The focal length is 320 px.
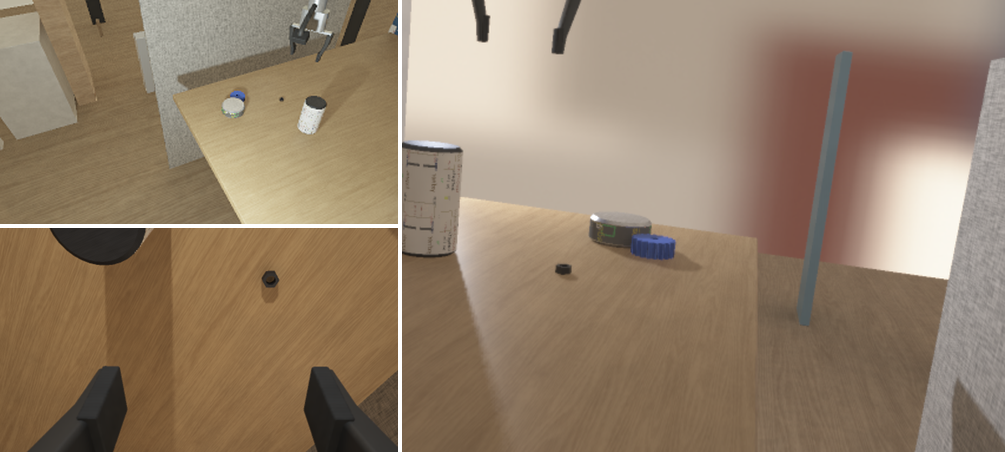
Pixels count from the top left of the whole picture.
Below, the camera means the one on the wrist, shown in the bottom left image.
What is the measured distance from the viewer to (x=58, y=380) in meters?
0.445

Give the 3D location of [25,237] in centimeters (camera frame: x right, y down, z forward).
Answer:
(-18.0, -10.7, 34.1)

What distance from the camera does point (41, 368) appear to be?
17.12 inches

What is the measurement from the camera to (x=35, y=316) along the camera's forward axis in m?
0.392

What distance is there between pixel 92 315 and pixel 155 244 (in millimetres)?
119

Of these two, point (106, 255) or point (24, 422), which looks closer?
point (106, 255)

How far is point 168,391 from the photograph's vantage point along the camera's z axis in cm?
44.5

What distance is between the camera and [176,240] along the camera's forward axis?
33.2 cm

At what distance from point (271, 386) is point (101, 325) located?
0.234 m

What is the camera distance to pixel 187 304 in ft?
1.217

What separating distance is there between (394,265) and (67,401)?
0.450 metres

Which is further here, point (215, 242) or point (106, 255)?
point (215, 242)

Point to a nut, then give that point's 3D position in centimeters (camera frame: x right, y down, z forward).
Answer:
(270, 284), at (7.9, -6.2, 34.5)

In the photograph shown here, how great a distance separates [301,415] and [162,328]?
0.777ft

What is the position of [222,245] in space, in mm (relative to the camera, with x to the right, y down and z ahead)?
(24, -99, 331)

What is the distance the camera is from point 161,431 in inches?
19.24

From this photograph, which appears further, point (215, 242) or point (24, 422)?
point (24, 422)

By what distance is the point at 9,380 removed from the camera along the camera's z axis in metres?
0.449
